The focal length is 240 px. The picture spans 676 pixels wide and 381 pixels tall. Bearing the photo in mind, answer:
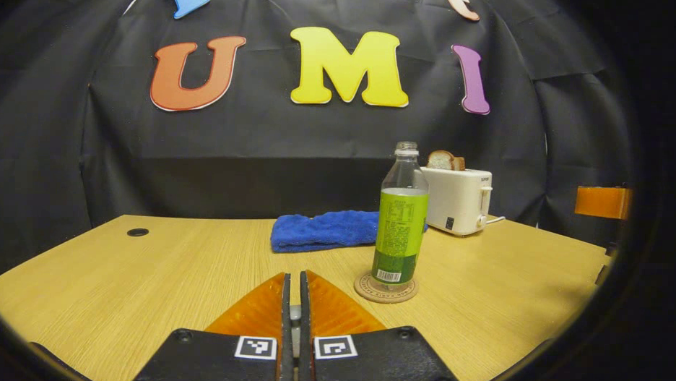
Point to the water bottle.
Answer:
(401, 220)

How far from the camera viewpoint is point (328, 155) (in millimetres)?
589

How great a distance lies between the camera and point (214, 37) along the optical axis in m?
0.50

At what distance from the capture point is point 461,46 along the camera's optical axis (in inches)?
23.44

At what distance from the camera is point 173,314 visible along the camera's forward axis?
165mm

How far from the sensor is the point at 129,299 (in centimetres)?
15.7

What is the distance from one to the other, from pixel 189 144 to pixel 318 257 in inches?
18.40

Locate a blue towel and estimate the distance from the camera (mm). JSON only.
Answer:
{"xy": [325, 230], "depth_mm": 444}

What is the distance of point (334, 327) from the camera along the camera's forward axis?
86 mm

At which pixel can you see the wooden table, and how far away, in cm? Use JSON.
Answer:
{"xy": [133, 285], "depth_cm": 18.8}

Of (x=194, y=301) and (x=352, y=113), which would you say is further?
(x=352, y=113)

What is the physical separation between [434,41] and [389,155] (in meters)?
0.53

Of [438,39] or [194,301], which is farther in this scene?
[438,39]

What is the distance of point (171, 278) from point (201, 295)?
0.07 m

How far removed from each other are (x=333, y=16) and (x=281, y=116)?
17.69 inches

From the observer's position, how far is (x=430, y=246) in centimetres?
41.6

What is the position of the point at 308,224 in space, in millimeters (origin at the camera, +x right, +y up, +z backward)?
(-60, -79, -465)

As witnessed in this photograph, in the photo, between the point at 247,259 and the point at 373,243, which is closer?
the point at 247,259

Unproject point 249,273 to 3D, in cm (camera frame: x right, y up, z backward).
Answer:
(-12.1, -13.8, -29.4)

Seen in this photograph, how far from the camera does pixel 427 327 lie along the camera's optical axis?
0.19 m

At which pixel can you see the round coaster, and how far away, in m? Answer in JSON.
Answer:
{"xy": [386, 297], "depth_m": 0.250}
